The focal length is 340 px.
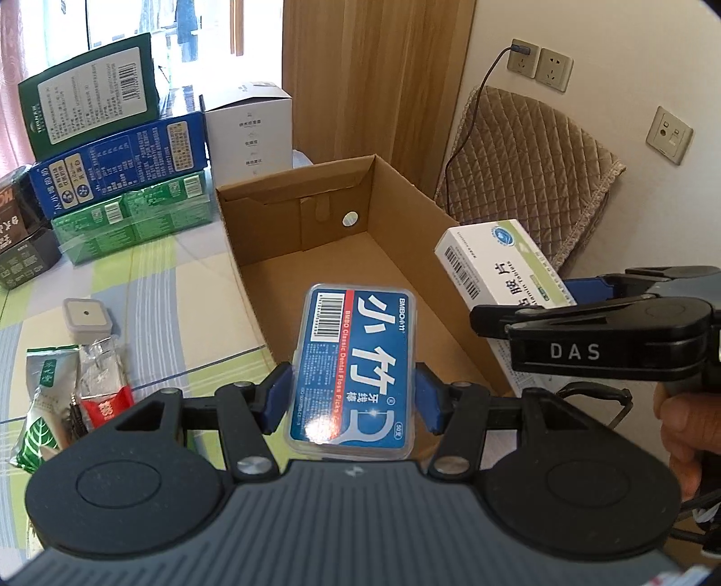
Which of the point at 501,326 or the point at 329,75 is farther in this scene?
the point at 329,75

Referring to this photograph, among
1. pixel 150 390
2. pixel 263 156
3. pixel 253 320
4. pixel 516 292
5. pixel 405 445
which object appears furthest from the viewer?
pixel 263 156

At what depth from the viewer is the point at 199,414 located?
0.09 meters

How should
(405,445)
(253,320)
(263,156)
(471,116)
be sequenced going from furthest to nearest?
(471,116), (263,156), (253,320), (405,445)

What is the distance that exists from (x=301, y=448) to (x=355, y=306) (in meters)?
0.07

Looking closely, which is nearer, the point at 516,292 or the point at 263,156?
the point at 516,292

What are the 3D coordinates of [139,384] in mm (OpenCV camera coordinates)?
(-236, 106, 305)

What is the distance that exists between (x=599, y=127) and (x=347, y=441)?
0.73 metres

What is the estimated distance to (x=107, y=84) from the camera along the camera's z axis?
27.2 cm

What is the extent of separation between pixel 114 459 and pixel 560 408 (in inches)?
4.42

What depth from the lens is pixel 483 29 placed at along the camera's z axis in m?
0.61

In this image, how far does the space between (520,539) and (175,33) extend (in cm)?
206.1

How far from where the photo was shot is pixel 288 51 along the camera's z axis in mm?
517

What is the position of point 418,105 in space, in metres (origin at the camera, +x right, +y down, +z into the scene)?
(0.163, -0.462, 0.756)

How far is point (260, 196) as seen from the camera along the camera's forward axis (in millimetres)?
371

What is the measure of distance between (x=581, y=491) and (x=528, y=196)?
0.73 meters

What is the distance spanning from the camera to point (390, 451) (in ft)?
0.40

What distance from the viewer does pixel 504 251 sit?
203 mm

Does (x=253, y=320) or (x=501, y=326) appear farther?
(x=253, y=320)

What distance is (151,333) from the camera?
0.35 meters

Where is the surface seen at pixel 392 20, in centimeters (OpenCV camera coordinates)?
(8.3, -57.8, 55.4)

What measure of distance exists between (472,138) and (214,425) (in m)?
0.83

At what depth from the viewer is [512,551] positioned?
0.04m
